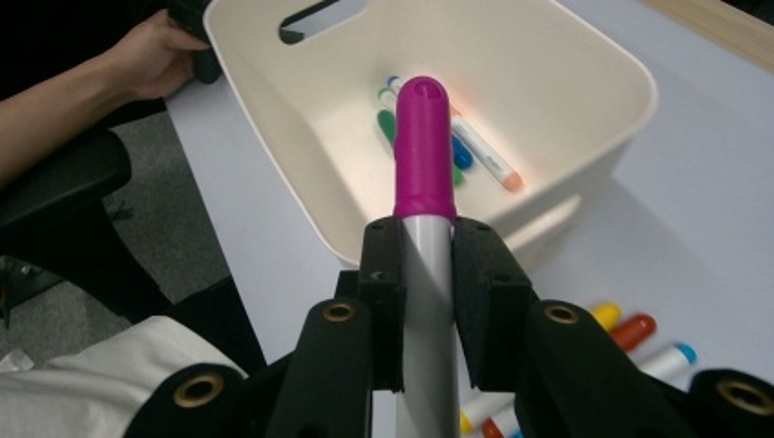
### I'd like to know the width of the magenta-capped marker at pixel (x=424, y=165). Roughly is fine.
0.02 metres.

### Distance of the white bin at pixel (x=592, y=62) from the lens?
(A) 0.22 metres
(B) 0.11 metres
A

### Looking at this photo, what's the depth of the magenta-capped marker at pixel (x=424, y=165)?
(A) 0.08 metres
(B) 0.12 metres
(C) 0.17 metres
B

